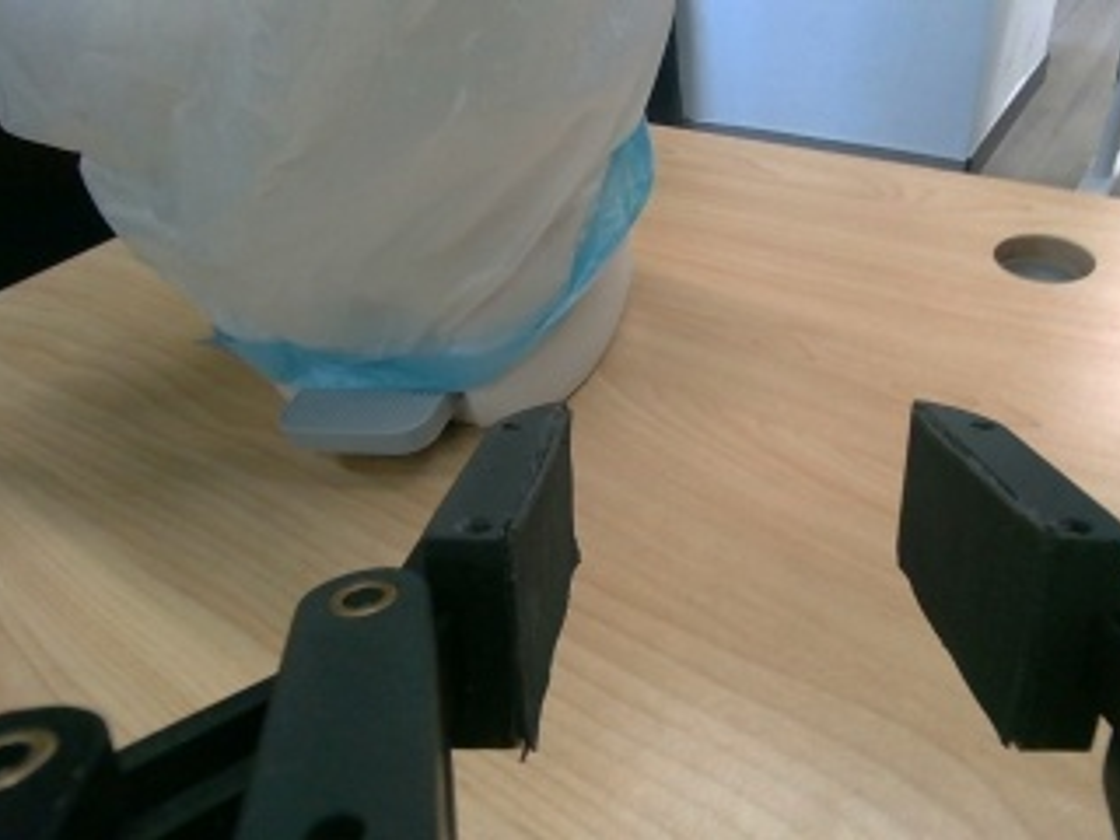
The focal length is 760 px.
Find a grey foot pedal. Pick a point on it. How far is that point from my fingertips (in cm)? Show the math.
Where the fingertips would meet: pixel (734, 463), depth ≈ 11.2 cm
Grey foot pedal: pixel (334, 421), depth ≈ 29.6 cm
Ahead = object depth − fingertip depth = 29.6 − 11.2 = 18.4 cm
Right of the fingertips ≈ -14.1 cm
Down from the fingertips ≈ -0.5 cm
Total distance = √(ahead² + right² + down²) = √(18.4² + (-14.1)² + (-0.5)²) = 23.2 cm
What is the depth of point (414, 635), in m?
0.064
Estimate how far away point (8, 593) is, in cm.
28.5
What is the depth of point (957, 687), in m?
0.228
